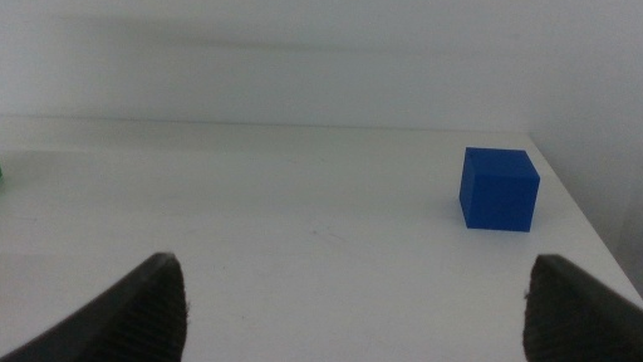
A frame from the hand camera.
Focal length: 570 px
The blue cube is positioned to the gripper's right.
